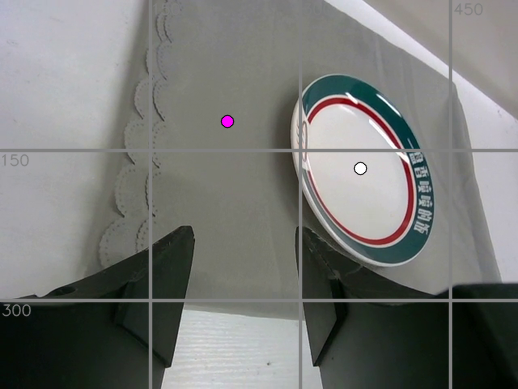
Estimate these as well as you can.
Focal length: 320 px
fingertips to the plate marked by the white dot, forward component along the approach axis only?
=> 5.9 inches
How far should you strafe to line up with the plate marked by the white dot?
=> 4.3 inches to the right
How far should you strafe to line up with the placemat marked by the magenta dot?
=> 0.8 inches to the left
